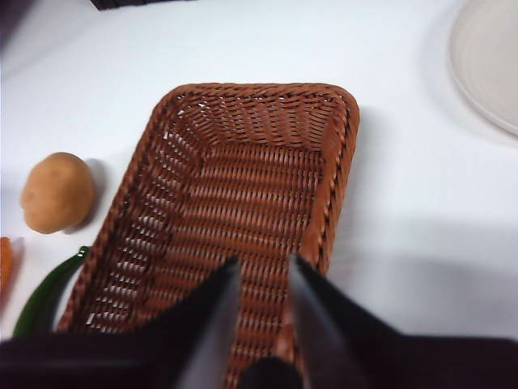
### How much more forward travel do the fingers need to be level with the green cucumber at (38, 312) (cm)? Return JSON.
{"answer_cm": 19.4}

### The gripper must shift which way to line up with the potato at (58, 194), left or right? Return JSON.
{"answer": "left"}

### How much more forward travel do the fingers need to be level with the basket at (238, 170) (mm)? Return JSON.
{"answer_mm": 248}

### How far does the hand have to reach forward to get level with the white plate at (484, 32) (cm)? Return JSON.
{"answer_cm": 26.3}

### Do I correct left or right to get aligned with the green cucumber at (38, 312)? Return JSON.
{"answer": "left"}

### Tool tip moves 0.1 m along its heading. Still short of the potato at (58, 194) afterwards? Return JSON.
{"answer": true}

